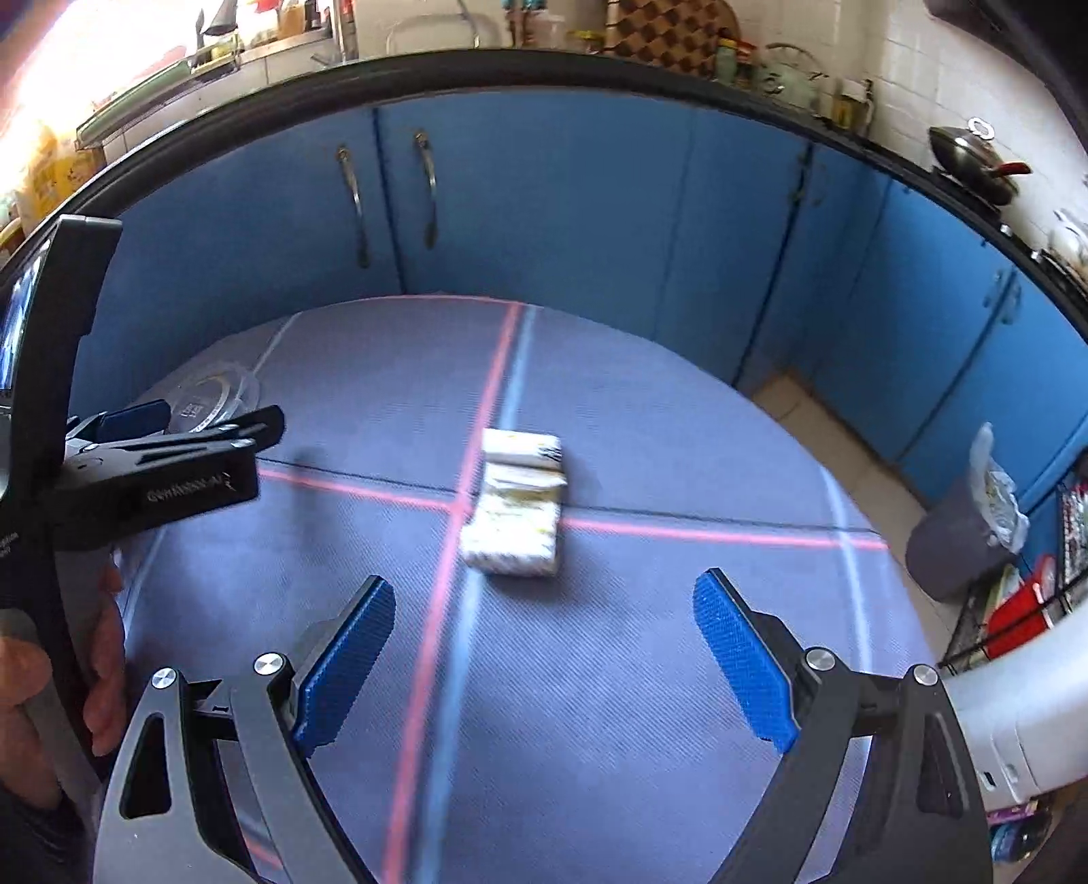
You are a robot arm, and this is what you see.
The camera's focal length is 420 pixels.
Query: The crumpled paper at x=516, y=507: how wide, in metres? Tell me briefly.
Result: Something like 0.032 metres.
Query: How far away does the crumpled paper at x=516, y=507 sit from the point where this was shot, in metres? Answer in a sentence.
Result: The depth is 0.150 metres.
